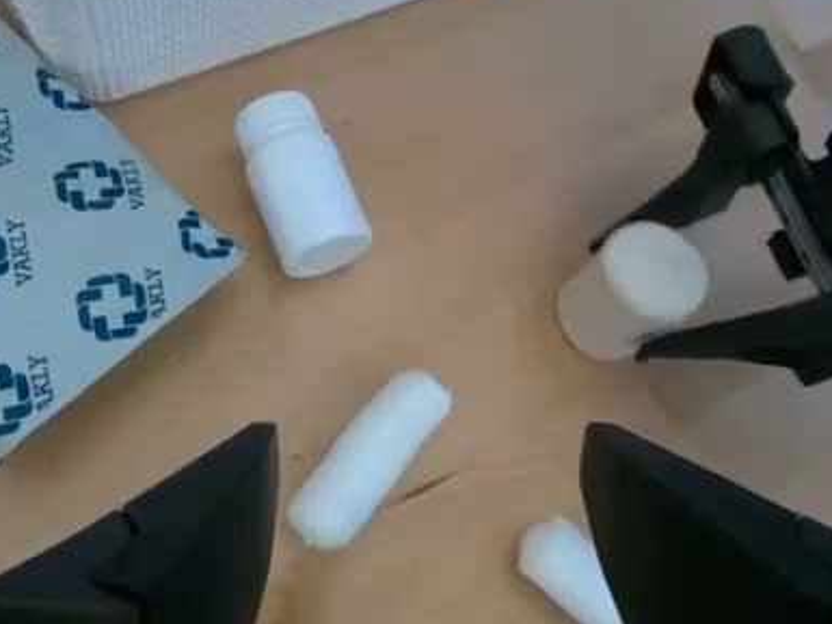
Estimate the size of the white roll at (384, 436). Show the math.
Actual span ≈ 8.1 cm
Edges: (305, 541), (430, 376)
Span in pixels = √((430 − 305)² + (541 − 376)²) = 207 px
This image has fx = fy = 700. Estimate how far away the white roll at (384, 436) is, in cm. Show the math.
Distance = focal length × actual span / span in pixels = 700 × 8.1 / 207 = 27.4 cm
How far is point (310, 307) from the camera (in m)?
0.304
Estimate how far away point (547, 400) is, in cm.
32.2
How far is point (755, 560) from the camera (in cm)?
6.3
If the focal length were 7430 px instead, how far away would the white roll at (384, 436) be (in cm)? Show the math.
Distance = focal length × actual span / span in pixels = 7430 × 8.1 / 207 = 290.7 cm
